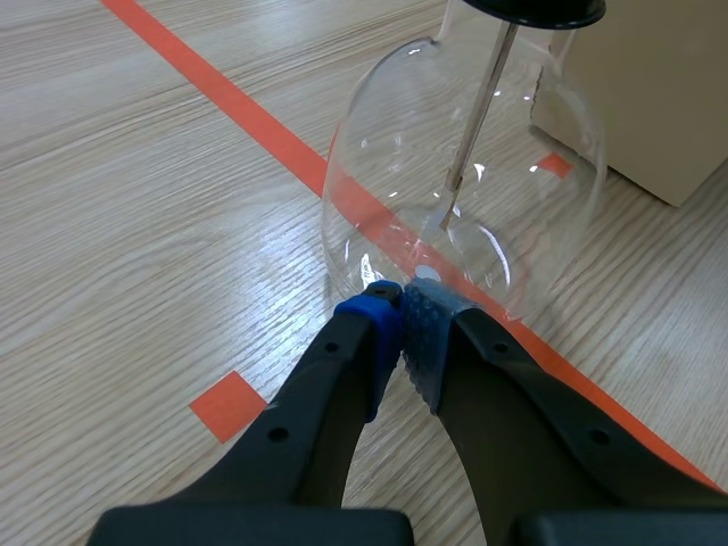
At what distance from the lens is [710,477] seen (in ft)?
0.516

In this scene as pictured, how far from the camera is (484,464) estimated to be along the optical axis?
0.088 m

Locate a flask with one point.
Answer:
[398,148]

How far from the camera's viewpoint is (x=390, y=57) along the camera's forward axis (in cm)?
13.3

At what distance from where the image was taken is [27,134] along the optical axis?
231 mm

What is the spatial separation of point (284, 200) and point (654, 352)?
178 millimetres

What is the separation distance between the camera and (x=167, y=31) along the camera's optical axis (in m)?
0.301

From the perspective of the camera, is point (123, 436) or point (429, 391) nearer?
point (429, 391)

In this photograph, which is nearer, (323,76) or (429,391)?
(429,391)

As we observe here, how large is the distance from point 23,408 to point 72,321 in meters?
0.035

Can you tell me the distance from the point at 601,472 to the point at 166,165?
0.230 metres

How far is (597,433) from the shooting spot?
0.215ft

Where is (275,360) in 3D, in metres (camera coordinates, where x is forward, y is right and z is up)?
(0.170, -0.035, -0.029)

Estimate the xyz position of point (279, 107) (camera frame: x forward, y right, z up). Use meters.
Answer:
(0.261, -0.052, 0.103)

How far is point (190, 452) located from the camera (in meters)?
0.149

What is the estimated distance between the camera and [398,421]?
0.526 feet

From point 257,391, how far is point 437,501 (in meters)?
0.072
